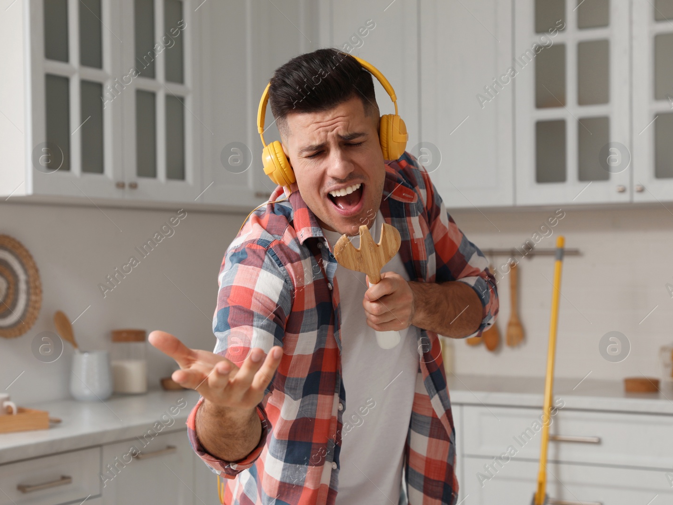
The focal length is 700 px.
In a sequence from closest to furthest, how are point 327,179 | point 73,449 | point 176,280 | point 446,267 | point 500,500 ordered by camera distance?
point 327,179 < point 446,267 < point 73,449 < point 500,500 < point 176,280

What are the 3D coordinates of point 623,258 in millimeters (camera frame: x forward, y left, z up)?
(2920, -1196, -24)

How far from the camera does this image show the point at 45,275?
252 centimetres

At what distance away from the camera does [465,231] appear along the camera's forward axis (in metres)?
3.18

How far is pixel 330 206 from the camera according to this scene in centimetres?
110

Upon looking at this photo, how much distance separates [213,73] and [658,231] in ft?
6.24

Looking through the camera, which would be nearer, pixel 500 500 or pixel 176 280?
pixel 500 500

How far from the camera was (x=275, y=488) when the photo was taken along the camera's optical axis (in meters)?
1.10

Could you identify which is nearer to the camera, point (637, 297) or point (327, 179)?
point (327, 179)

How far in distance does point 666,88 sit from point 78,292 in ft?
7.63

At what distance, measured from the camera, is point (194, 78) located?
2.62m

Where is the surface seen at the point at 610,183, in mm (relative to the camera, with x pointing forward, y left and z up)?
(2631, -1032, 258)

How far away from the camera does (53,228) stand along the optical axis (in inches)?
100

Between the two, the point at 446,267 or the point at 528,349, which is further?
the point at 528,349

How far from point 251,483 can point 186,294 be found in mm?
2003

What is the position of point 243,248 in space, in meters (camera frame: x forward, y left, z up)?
(1.08, 0.14, 0.01)

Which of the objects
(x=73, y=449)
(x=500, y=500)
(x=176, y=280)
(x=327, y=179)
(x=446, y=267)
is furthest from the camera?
(x=176, y=280)

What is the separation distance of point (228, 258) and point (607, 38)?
2135 mm

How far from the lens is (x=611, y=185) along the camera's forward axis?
263 centimetres

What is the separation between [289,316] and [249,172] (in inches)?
72.1

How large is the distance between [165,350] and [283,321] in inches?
13.1

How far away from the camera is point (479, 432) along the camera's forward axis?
2.59 metres

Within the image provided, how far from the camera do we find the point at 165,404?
251cm
